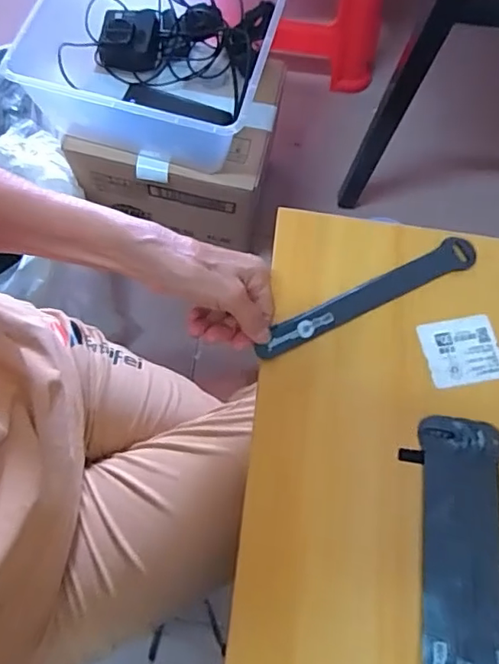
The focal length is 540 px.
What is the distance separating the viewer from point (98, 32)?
0.729 metres

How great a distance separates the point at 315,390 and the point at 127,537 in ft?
0.611

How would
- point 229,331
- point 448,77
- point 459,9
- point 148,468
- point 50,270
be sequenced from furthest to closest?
point 448,77 > point 50,270 > point 459,9 > point 148,468 > point 229,331

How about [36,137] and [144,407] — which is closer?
[144,407]

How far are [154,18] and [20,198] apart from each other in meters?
0.512

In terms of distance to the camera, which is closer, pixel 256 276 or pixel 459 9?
pixel 256 276

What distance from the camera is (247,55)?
2.344ft

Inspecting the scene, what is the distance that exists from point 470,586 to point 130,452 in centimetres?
26.8

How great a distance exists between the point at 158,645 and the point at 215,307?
650mm

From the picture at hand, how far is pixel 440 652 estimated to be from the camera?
0.406 m

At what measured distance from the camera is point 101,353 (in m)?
0.533

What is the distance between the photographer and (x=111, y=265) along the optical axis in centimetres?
39.1

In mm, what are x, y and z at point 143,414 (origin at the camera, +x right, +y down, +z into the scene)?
(-101, 67, 518)

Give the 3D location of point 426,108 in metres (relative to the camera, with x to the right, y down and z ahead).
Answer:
(0.342, -0.445, 1.021)

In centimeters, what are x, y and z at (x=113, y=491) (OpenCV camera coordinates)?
(-11.6, 12.3, 48.0)

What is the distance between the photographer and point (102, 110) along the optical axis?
2.265ft

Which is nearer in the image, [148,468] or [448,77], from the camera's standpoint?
[148,468]

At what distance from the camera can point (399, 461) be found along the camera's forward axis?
43.2 cm

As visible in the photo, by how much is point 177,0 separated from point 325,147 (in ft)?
1.534

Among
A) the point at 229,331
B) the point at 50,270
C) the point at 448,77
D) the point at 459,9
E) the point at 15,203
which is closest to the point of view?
the point at 15,203

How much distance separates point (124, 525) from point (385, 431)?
8.48 inches

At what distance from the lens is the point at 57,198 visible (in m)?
0.374

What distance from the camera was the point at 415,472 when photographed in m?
0.432
